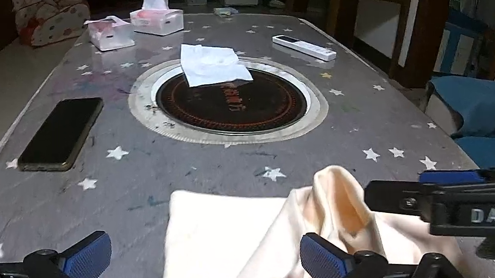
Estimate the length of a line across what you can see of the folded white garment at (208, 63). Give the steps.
Physical size ≈ 11.2 cm
Endpoints: (181, 66), (239, 60)
Size in the image = √((239 - 181)² + (66 - 60)²) = 58 px
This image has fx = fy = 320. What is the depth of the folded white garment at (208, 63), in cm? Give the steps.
Distance from the camera = focal length × physical size / size in the image = 320 × 11.2 / 58 = 61.8 cm
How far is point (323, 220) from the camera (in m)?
0.237
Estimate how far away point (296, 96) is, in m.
0.494
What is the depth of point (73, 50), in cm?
69.5
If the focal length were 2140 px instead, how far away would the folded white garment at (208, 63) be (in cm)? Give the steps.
Distance from the camera = focal length × physical size / size in the image = 2140 × 11.2 / 58 = 413.2 cm
